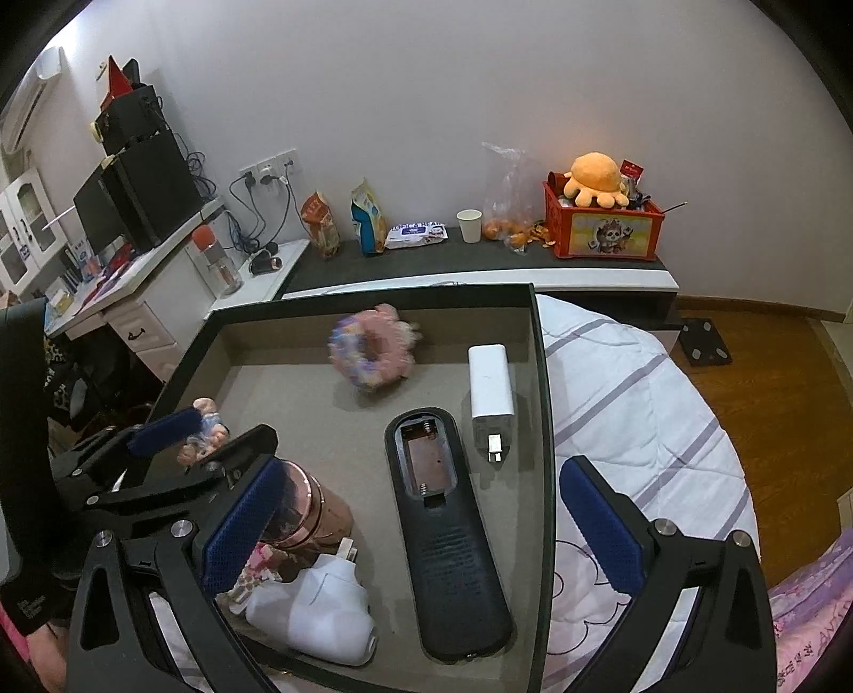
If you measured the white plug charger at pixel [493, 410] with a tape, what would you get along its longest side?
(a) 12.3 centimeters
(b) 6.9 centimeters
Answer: (b)
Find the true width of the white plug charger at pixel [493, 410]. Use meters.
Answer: 0.022 meters
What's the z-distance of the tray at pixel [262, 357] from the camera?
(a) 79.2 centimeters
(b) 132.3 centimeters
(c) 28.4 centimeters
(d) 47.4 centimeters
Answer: (c)
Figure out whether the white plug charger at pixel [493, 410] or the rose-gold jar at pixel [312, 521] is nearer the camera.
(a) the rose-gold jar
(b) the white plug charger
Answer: (a)
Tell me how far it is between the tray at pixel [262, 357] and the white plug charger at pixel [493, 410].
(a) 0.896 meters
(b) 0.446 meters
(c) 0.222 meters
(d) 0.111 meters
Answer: (c)
